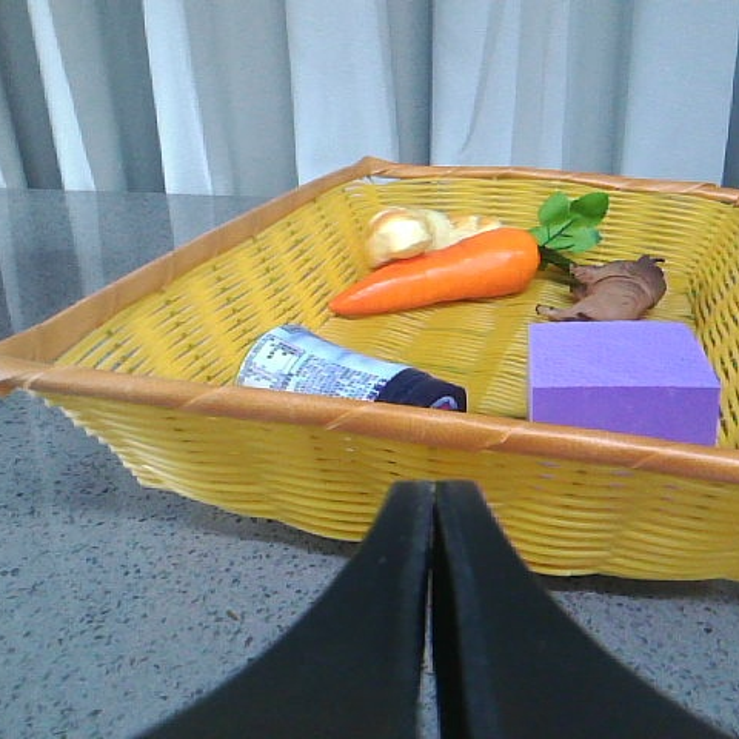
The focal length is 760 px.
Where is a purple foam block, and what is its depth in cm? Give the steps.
Pixel: (610, 376)
Edges: (528, 365), (719, 386)
Apparent size = √((719 - 528)² + (386 - 365)²) = 192 px
Physical size ≈ 6.3 cm
Depth = focal length × physical size / apparent size = 760 × 6.3 / 192 = 24.9 cm
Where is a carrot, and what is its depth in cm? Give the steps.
Pixel: (493, 262)
Edges: (329, 304), (538, 252)
Apparent size = √((538 - 329)² + (304 - 252)²) = 215 px
Physical size ≈ 13.8 cm
Depth = focal length × physical size / apparent size = 760 × 13.8 / 215 = 48.8 cm
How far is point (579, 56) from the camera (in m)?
0.689
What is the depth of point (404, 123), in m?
0.733
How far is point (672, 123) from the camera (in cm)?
69.8
